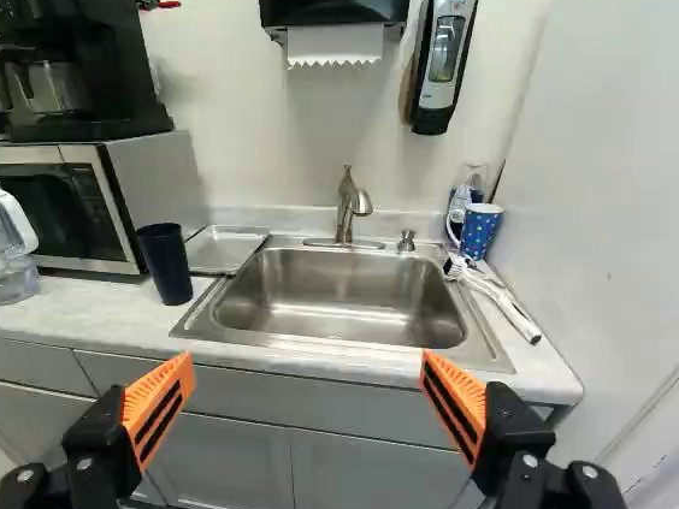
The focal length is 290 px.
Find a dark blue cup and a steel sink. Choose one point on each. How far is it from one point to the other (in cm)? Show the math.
Dark blue cup: pixel (166, 265), depth ≈ 56.1 cm
Steel sink: pixel (331, 344), depth ≈ 51.8 cm
Gap in the image plane ≈ 35.3 cm
Depth gap = 56.1 - 51.8 = 4.3 cm
Total distance = √(gap in the image plane² + depth gap²) = √(35.3² + 4.3²) = 35.6 cm
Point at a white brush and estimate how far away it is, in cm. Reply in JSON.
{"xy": [492, 291], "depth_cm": 61.7}
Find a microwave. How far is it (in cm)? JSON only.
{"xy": [122, 199], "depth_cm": 58.8}
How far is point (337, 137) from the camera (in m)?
0.808
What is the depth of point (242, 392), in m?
0.547
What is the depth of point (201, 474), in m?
0.732
